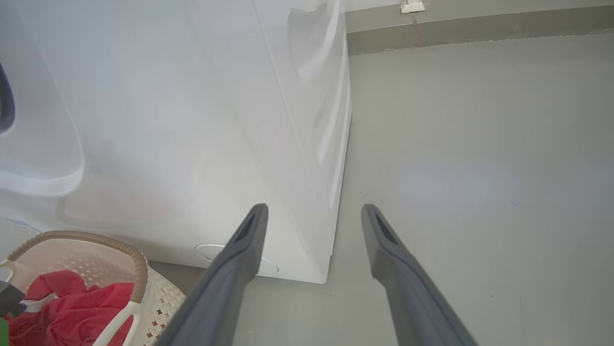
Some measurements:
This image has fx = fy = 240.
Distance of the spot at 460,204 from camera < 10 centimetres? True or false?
false
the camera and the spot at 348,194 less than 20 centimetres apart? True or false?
false
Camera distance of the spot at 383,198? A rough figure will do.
Roughly 38 centimetres from the viewpoint.
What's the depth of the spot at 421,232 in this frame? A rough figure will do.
33 centimetres, roughly.
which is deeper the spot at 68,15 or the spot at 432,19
I think the spot at 432,19.
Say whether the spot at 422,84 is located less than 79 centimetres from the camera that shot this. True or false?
true
